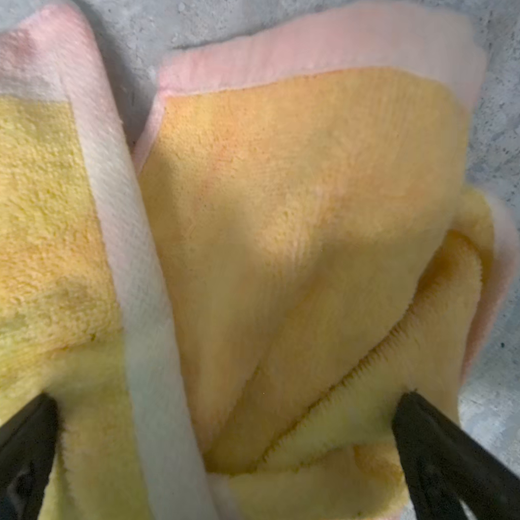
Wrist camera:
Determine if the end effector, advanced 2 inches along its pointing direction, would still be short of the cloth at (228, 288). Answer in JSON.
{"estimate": false}
